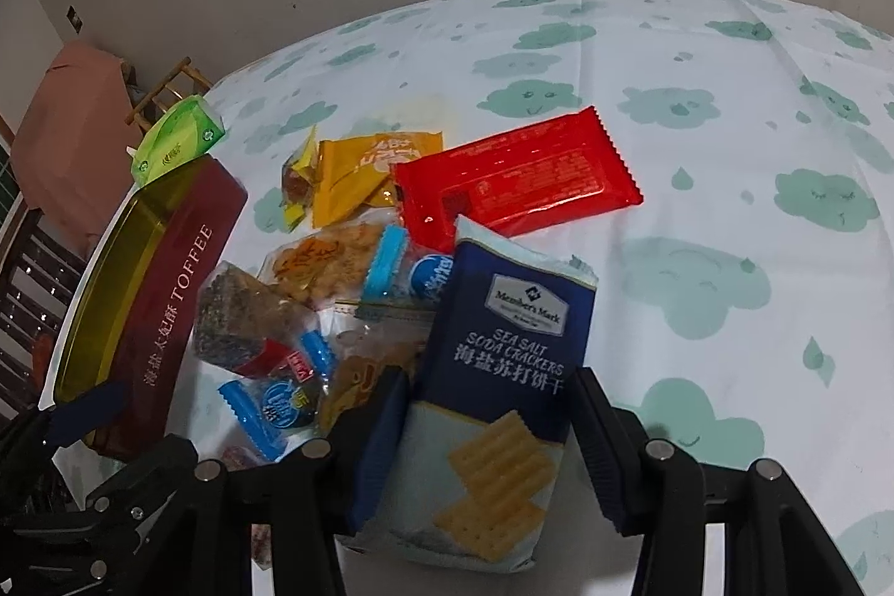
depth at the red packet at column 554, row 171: 17 cm
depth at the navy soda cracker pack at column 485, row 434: 11 cm
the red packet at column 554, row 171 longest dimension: 11 cm
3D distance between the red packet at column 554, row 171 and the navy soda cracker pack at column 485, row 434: 12 cm
